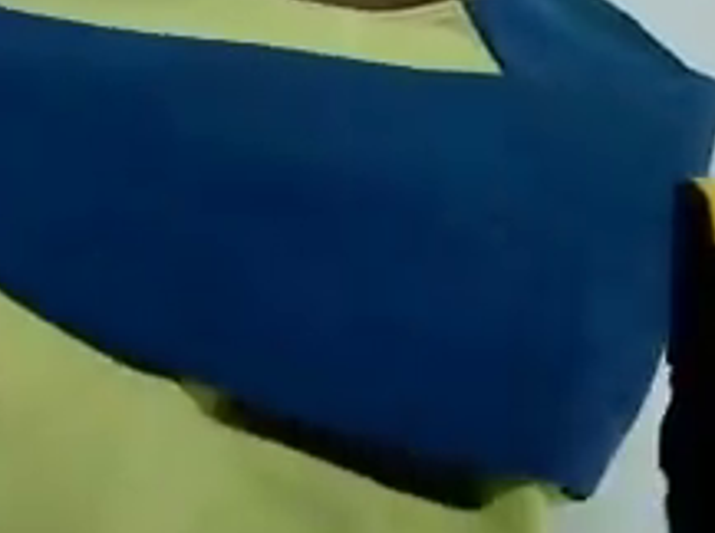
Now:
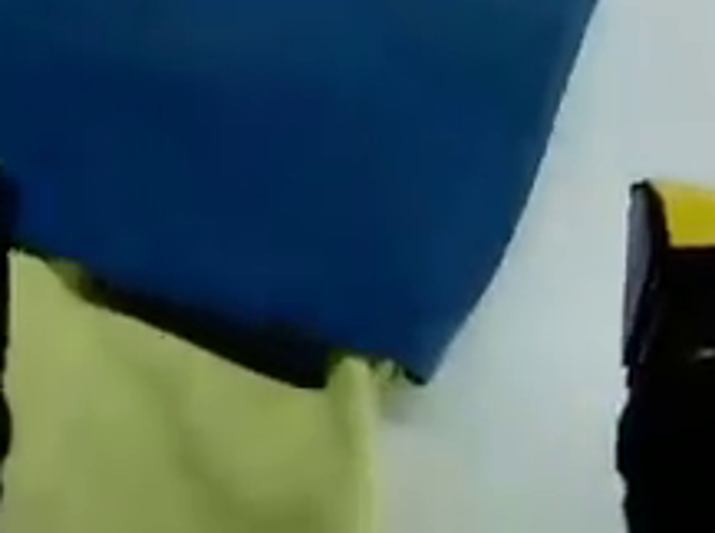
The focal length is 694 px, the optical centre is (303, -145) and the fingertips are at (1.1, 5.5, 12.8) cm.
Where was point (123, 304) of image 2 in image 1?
[268, 430]
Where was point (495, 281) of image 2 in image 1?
[647, 401]
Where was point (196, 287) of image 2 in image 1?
[322, 410]
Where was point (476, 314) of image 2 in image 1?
[634, 432]
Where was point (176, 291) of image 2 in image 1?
[306, 414]
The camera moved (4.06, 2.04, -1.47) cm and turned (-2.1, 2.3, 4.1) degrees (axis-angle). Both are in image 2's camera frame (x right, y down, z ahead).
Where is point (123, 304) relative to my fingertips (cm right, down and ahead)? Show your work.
Match in image 1: (268, 430)
Lens distortion: too large to triangulate
Estimated depth: about 14.4 cm
Right of the camera: about -4.5 cm
Down from the camera: about 11.3 cm
Offset = (right, down, depth) - fingertips = (-4.5, 11.3, 14.4) - (1.1, 5.5, 12.8) = (-5.6, 5.8, 1.6) cm
Is that point where the fingertips would close? no
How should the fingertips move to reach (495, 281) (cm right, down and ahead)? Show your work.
Match in image 1: (647, 401)
Lens distortion: too large to triangulate
Estimated depth: about 14.8 cm
Right of the camera: about 4.9 cm
Down from the camera: about 10.9 cm
Offset = (right, down, depth) - fingertips = (4.9, 10.9, 14.8) - (1.1, 5.5, 12.8) = (3.8, 5.4, 2.0) cm
Is that point where the fingertips would close? no
